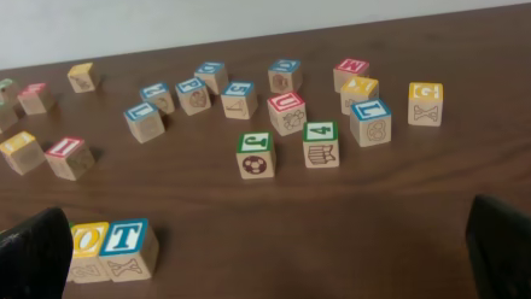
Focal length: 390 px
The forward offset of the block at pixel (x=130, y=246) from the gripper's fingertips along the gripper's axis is 12.9cm.
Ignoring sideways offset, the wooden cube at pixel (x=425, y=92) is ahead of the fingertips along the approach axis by 26.7cm.
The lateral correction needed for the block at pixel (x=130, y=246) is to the left.
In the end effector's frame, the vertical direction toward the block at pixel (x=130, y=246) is down.
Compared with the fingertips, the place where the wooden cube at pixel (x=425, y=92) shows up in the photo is higher.
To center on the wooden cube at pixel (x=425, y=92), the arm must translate right.
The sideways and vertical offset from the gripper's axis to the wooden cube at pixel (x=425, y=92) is 15.5cm right and 7.9cm down.
